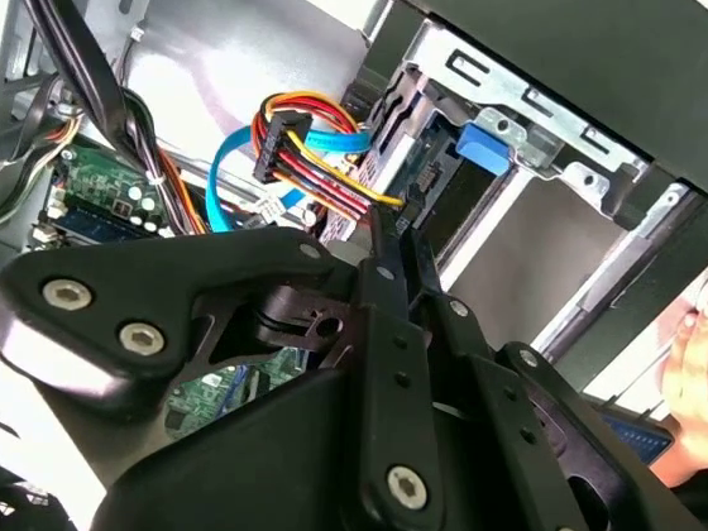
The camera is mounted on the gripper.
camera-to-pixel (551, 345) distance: 7.2 in.
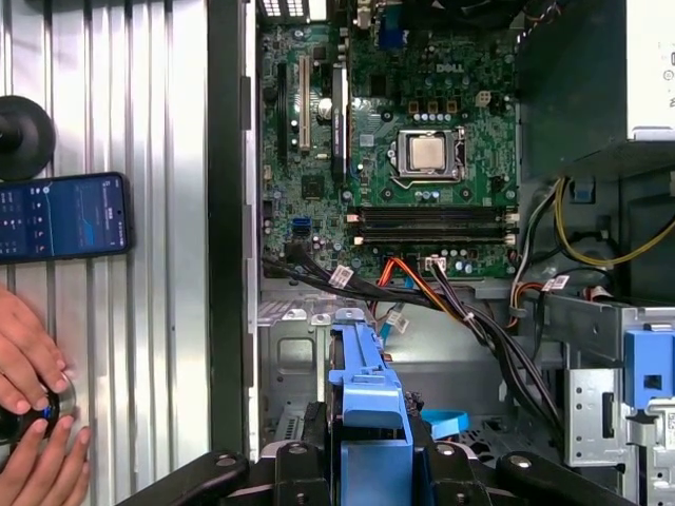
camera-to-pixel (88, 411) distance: 16.3 in.
